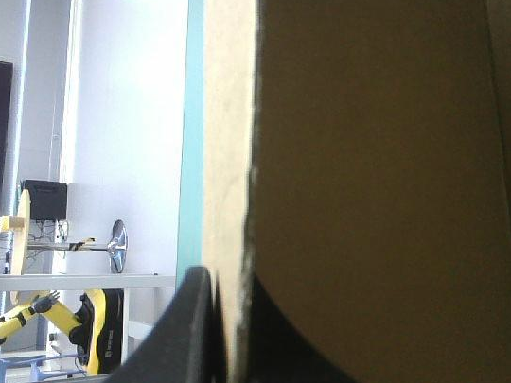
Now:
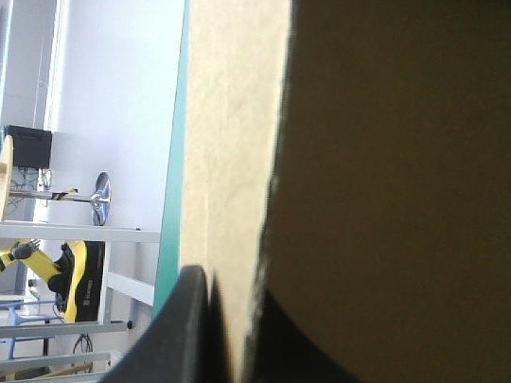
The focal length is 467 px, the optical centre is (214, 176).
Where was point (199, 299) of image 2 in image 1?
on the gripper
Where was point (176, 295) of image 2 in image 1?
on the gripper
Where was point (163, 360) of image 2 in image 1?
on the gripper
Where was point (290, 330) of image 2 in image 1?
on the gripper
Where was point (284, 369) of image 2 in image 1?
on the gripper
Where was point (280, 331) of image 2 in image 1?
on the gripper
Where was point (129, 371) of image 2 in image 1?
on the gripper
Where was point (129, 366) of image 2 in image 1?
on the gripper
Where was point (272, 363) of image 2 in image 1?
on the gripper
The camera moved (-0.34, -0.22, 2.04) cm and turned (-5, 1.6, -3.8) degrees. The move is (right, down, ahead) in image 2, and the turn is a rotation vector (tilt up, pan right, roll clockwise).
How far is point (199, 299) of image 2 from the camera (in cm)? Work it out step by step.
In image 1: it moves with the camera, so can't triangulate
Depth by eye ≈ 9.6 cm
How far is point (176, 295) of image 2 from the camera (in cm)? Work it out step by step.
In image 1: it moves with the camera, so can't triangulate
Depth by eye ≈ 9.8 cm
